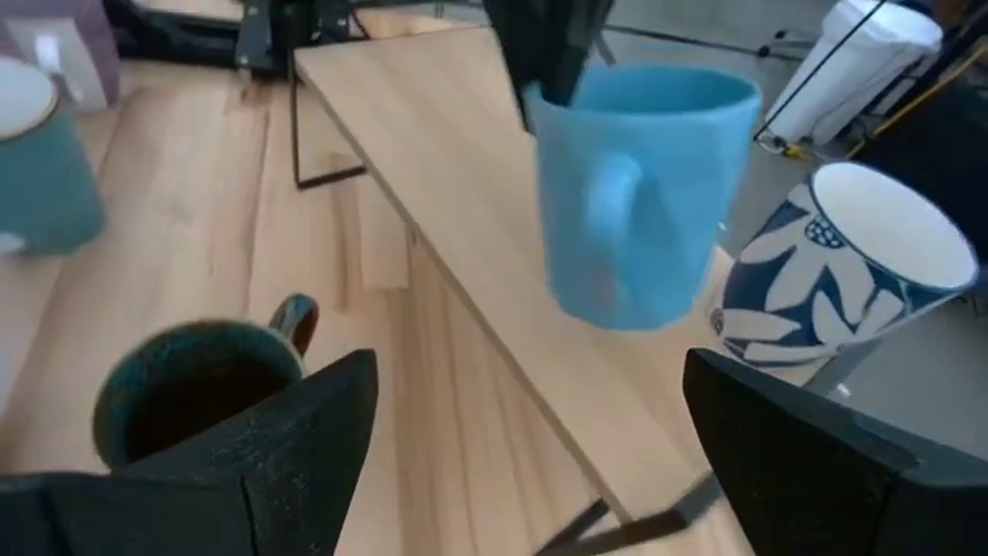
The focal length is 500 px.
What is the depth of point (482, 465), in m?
0.38
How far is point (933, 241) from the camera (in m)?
0.24
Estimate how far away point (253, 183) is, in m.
0.49
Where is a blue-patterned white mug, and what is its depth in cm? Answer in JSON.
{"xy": [859, 257], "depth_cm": 22.0}
